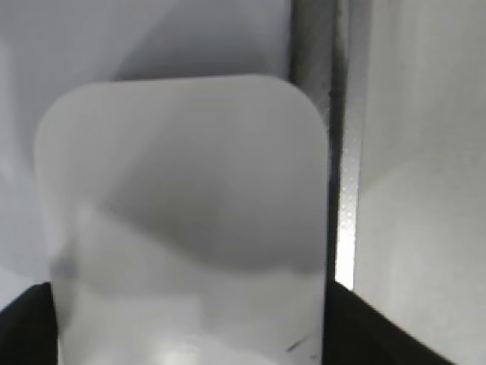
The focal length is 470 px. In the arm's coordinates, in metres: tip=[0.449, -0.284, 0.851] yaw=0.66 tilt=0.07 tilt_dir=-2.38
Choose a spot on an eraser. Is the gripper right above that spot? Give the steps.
Eraser: pixel (184, 261)
Going straight down, the gripper lands at: (181, 312)
Gap right in the image ≈ 0.001 m
Gap up in the image ≈ 0.019 m
Image right, in the arm's axes = (cos(yaw), sin(yaw)) = (cos(0.66), sin(0.66)) = (0.790, 0.613)
Image up, in the arm's axes = (-sin(yaw), cos(yaw)) = (-0.613, 0.790)
Move = gap right × image right + gap up × image up = 0.001 × (0.790, 0.613) + 0.019 × (-0.613, 0.790) = (-0.011, 0.016) m
Target = tip + move = (0.449, -0.284) + (-0.011, 0.016) = (0.438, -0.268) m
Distance to move = √((-0.011)² + 0.016²) = 0.019 m
Lined up (within 0.02 m)? 0.019 < 0.02, so yes
